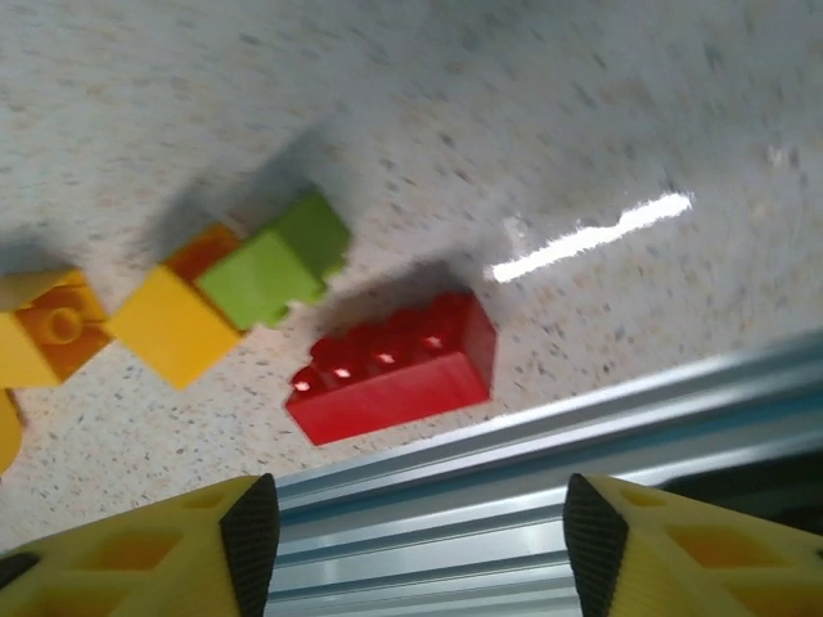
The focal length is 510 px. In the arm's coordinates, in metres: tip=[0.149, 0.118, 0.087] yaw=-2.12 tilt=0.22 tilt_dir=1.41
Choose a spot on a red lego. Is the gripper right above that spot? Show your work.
Red lego: pixel (392, 366)
Going straight down, the gripper lands at: (457, 344)
Gap right in the picture ≈ -0.017 m
Gap up in the picture ≈ -0.008 m
Picture right, in the arm's axes = (cos(yaw), sin(yaw)) = (cos(-2.12), sin(-2.12)) = (-0.522, -0.853)
Picture up, in the arm's axes = (-sin(yaw), cos(yaw)) = (0.853, -0.522)
Move = gap right × picture right + gap up × picture up = -0.017 × (-0.522, -0.853) + (-0.008) × (0.853, -0.522) = (0.002, 0.019) m
New position = tip + move = (0.149, 0.118) + (0.002, 0.019) = (0.151, 0.137) m
Distance to move = √(0.002² + 0.019²) = 0.019 m
Lined up (within 0.02 m)? 0.019 < 0.02, so yes
